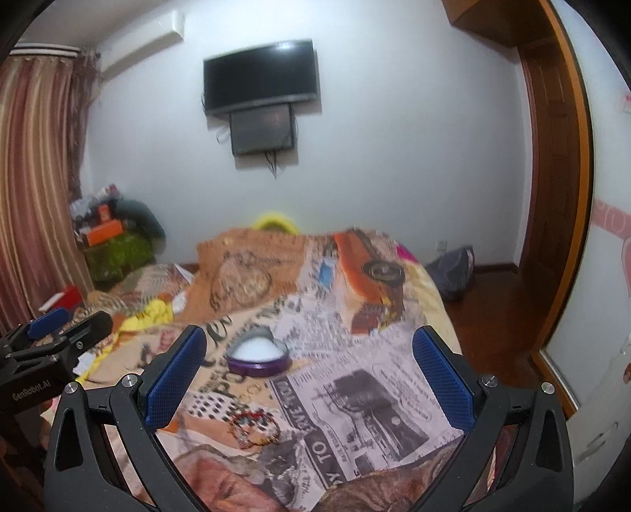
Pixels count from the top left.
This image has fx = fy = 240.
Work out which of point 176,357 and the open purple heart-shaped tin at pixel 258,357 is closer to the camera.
point 176,357
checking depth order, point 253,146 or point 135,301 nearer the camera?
point 135,301
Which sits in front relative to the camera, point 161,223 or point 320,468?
point 320,468
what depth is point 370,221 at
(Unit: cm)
160.0cm
